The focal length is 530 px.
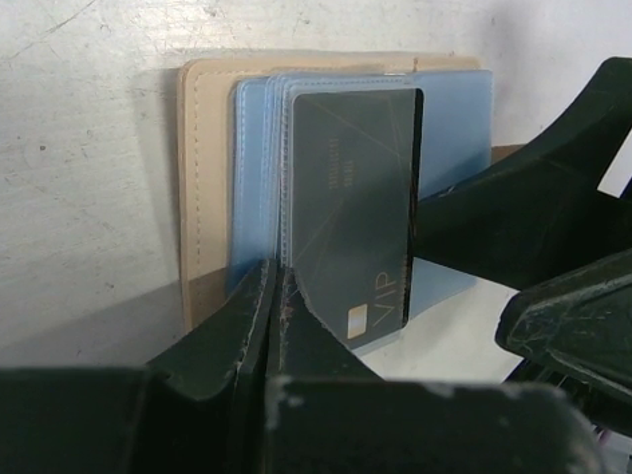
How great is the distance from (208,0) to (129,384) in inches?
4.68

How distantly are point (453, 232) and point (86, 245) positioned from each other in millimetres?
128

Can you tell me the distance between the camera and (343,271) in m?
0.166

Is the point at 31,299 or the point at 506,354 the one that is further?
the point at 506,354

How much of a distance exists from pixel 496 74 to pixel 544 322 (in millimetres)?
169

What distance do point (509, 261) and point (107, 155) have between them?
0.151 meters

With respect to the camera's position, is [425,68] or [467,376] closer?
[425,68]

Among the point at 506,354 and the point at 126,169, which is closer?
the point at 126,169

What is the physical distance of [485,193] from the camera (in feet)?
0.630

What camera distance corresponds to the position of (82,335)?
11.9 centimetres

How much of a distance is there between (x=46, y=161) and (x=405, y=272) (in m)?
0.124

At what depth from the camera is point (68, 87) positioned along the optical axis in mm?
108

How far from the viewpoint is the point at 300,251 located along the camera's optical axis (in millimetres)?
151

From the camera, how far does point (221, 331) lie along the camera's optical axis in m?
0.095

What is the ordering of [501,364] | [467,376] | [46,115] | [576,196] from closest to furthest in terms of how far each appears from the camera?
[46,115], [576,196], [467,376], [501,364]

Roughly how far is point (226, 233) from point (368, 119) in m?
0.055

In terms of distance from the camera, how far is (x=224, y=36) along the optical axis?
13.5cm

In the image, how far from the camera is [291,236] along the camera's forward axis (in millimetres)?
148

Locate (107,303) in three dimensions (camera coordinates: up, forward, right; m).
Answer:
(-0.016, 0.122, -0.049)

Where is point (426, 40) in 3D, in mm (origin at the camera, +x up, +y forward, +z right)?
(78, 207, 44)

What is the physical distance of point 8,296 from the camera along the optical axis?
0.344 feet

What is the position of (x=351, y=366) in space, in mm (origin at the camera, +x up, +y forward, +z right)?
(-20, 82, 5)

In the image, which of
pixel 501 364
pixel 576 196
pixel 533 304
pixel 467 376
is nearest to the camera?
pixel 533 304
